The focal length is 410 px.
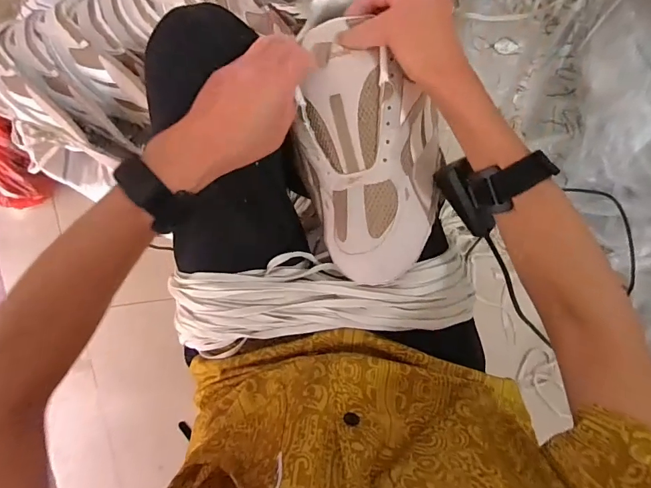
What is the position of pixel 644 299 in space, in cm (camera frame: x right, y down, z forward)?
(49.4, 8.6, 62.8)

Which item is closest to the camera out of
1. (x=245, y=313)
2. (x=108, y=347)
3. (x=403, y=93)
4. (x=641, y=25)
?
(x=403, y=93)

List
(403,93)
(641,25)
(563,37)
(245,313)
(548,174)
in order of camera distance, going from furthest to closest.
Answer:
(563,37)
(641,25)
(245,313)
(403,93)
(548,174)

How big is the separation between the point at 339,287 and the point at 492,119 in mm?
196

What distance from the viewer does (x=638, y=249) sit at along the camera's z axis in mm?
616

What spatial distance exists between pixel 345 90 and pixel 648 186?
1.717ft

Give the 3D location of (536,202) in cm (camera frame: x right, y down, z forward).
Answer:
(14.8, -2.9, 28.5)

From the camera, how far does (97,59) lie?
1.675ft

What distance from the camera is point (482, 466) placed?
0.257 meters

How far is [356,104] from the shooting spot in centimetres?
34.5

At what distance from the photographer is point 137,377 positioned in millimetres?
868

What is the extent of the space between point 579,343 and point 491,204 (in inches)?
4.48

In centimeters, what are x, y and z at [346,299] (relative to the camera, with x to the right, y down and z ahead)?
(2.1, 5.3, 38.9)

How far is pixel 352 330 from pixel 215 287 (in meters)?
0.137

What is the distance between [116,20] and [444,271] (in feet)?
1.622

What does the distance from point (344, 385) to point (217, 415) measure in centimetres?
13.2

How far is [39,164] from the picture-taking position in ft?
2.024

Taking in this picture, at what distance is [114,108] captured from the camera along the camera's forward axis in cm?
53.8

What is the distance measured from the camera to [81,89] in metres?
0.518

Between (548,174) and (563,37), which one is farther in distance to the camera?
(563,37)

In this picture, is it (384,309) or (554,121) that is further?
(554,121)

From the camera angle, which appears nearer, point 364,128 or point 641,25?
point 364,128

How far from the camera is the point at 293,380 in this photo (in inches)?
14.00
